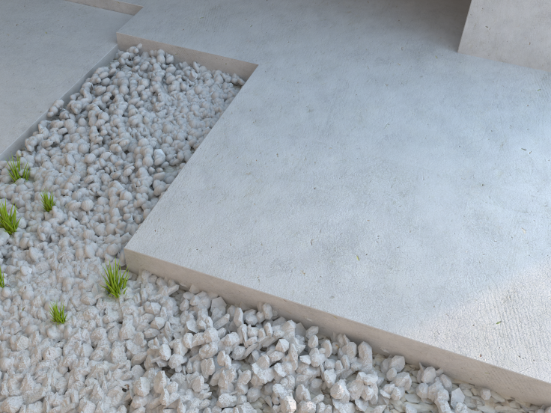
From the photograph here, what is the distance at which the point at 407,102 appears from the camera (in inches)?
108

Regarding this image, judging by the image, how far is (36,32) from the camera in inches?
124

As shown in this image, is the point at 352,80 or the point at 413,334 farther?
the point at 352,80

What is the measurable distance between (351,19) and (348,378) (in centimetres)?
195

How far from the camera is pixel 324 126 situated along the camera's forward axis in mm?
2610

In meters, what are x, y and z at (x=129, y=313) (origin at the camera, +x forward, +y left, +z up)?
(1.99, 0.45, -0.33)

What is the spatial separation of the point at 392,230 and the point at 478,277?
31cm

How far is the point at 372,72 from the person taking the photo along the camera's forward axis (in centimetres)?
291

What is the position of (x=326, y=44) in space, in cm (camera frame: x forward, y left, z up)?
(307, -23, 73)

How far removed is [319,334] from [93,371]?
678 millimetres

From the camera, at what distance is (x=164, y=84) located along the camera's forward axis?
2942 mm

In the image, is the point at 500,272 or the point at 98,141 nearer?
the point at 500,272

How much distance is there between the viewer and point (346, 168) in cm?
242

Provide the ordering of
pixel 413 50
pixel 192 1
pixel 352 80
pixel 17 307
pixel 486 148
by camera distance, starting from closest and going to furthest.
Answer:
pixel 17 307, pixel 486 148, pixel 352 80, pixel 413 50, pixel 192 1

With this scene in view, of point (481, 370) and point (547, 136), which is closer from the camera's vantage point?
point (481, 370)

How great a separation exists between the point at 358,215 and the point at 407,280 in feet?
1.01

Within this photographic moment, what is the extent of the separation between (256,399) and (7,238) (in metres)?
1.02

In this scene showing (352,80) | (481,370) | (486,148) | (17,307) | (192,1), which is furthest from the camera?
(192,1)

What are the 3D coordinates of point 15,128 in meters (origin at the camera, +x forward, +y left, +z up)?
(2.61, 1.03, 0.31)

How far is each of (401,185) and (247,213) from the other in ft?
1.85

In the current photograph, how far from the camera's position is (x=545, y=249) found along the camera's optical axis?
85.4 inches

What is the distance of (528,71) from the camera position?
9.74 ft

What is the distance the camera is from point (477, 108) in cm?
274
